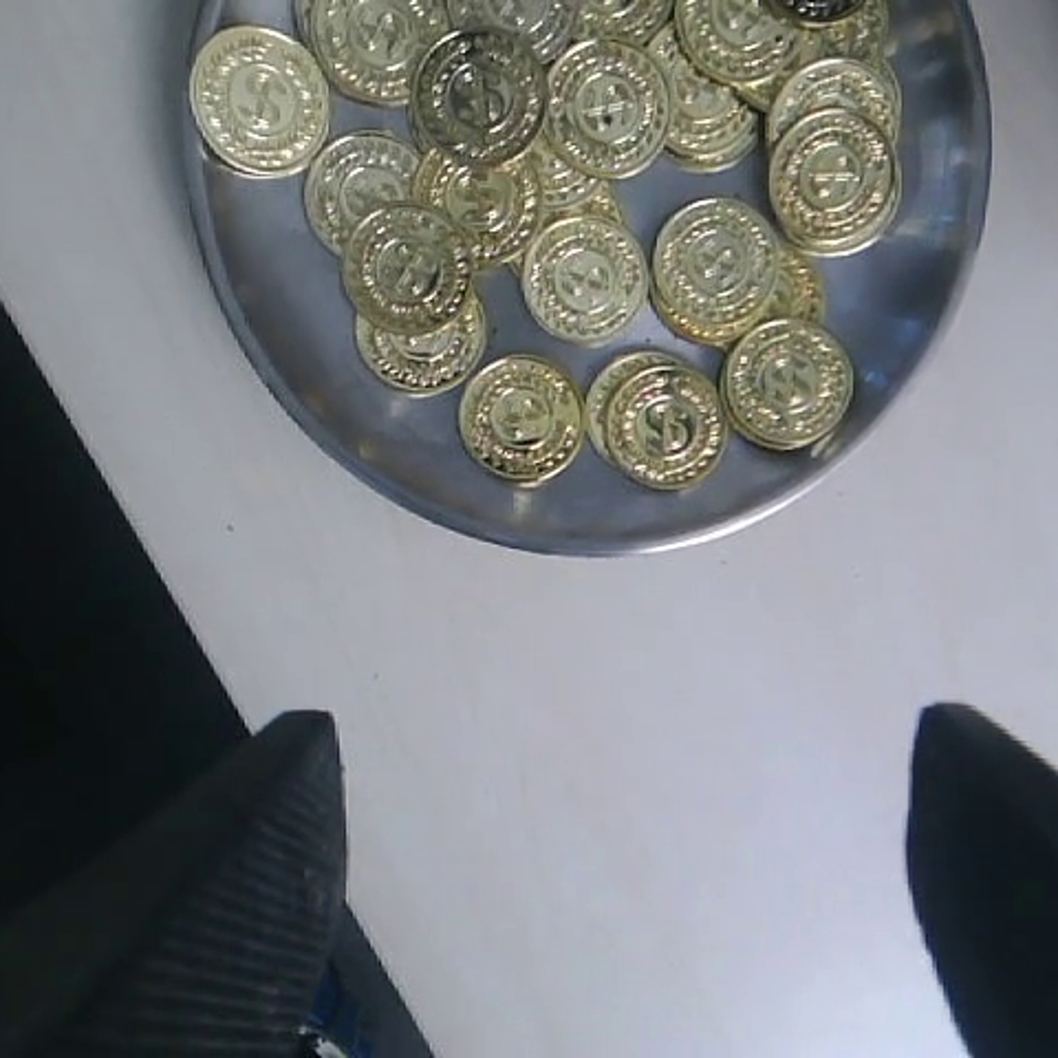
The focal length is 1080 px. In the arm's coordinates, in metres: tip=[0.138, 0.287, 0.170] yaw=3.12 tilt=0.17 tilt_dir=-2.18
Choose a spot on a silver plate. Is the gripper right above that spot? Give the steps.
Silver plate: pixel (580, 527)
Going straight down, the gripper lands at: (552, 466)
Error right in the picture ≈ 0.007 m
Error up in the picture ≈ -0.016 m
Picture right, in the arm's axes = (cos(yaw), sin(yaw)) = (cos(3.12), sin(3.12)) = (-1.000, 0.022)
Picture up, in the arm's axes = (-sin(yaw), cos(yaw)) = (-0.022, -1.000)
Move = error right * picture right + error up * picture up = 0.007 * (-1.000, 0.022) + (-0.016) * (-0.022, -1.000) = (-0.007, 0.016) m
Target = tip + move = (0.138, 0.287) + (-0.007, 0.016) = (0.131, 0.303) m
Length of the move = sqrt((-0.007)^2 + 0.016^2) = 0.017 m
Lined up (within 0.02 m)? 0.017 < 0.02, so yes
